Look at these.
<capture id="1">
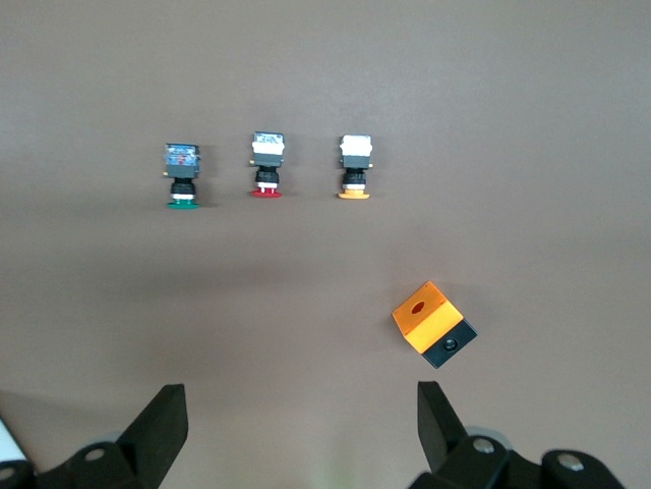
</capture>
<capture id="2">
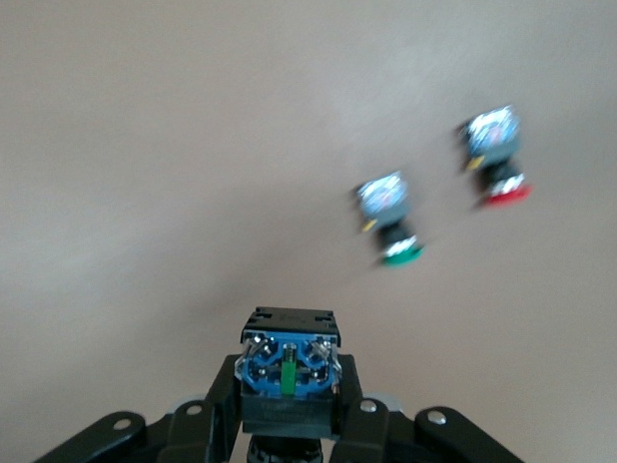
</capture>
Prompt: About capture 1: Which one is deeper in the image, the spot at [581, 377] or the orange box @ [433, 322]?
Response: the spot at [581, 377]

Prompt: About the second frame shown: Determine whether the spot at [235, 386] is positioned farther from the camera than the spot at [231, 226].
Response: no

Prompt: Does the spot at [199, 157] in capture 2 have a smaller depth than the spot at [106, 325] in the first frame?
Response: yes

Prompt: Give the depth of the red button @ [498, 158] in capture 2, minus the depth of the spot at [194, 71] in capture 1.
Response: -14.8cm

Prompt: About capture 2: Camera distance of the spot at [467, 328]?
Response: 38.0cm

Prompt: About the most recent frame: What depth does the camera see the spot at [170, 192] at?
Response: 36.6cm

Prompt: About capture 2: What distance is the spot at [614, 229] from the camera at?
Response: 35.6cm

